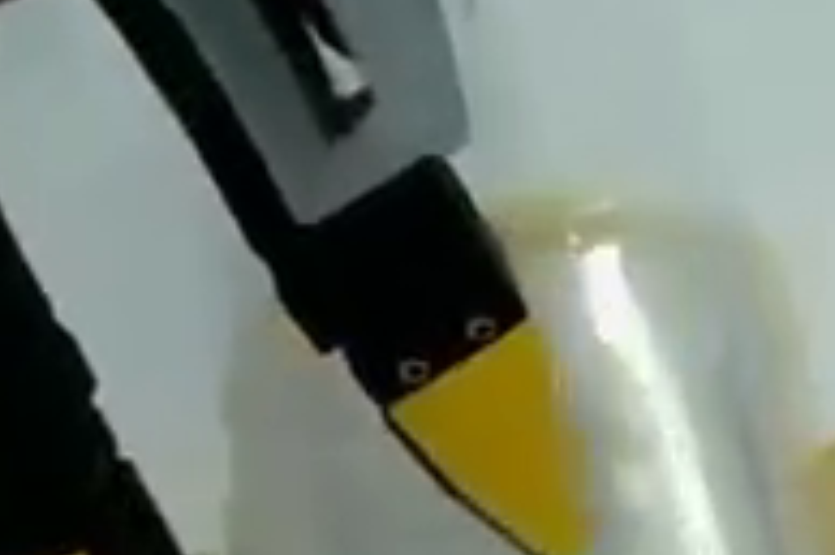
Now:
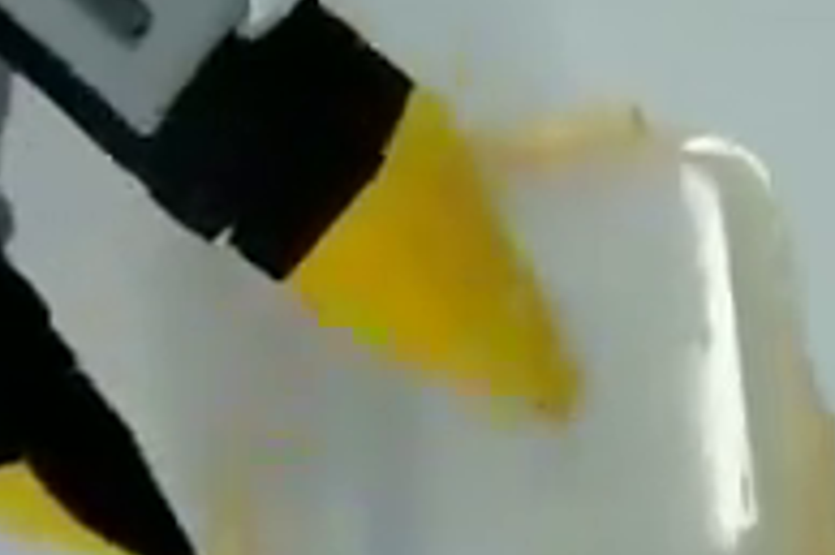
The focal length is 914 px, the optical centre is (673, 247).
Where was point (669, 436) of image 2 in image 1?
[661, 511]
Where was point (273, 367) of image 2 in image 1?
[246, 473]
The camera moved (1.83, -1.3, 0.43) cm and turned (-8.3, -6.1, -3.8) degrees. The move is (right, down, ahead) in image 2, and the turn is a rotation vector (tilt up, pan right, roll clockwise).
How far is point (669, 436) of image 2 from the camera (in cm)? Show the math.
In image 1: (661, 511)
Lens distortion: small
Corrected for the turn = (661, 511) rotated by (8.3, 6.1, 3.8) degrees = (745, 375)
Parallax in x = 745 - 669 = 76 px
Pixels from centre = 745 - 673 = 72 px
Depth = (focal length × move right - pixels from centre × move ahead) / parallax = (914 × 1.83 - 72 × 0.43) / 76 = (1672.62 - 30.96) / 76 = 1641.66 / 76 = 21.6 cm
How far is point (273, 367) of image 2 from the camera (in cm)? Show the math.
In image 1: (246, 473)
Lens distortion: too large to triangulate
Depth ≈ 24.2 cm
